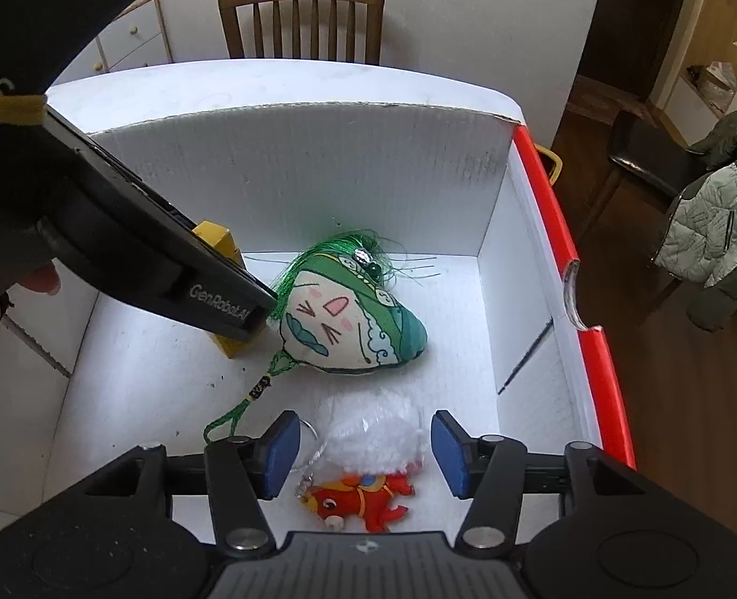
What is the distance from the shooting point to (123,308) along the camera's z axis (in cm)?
24.1

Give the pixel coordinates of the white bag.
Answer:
[375,439]

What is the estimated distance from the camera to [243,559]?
0.163 ft

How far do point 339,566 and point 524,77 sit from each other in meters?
1.268

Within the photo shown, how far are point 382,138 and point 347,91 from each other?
25.5cm

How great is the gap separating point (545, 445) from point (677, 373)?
1302 millimetres

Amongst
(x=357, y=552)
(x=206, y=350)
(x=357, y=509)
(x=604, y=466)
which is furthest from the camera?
(x=206, y=350)

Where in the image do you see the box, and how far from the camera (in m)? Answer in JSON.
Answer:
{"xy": [548, 222], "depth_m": 0.150}

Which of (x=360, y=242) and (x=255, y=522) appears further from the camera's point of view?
(x=360, y=242)

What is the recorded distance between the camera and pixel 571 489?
0.067m

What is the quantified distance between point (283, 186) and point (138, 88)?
16.81 inches

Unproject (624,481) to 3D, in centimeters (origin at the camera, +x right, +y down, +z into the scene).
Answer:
(5.5, 3.8, 6.7)

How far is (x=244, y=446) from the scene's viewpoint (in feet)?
0.298

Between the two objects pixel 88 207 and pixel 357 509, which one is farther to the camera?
pixel 357 509

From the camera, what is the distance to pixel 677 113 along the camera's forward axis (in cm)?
183.5

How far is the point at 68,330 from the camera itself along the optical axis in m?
0.210

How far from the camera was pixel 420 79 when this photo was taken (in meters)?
0.426

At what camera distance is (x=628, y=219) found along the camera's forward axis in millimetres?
1422

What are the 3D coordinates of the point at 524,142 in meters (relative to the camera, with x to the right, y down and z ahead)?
(0.076, -0.077, 0.176)
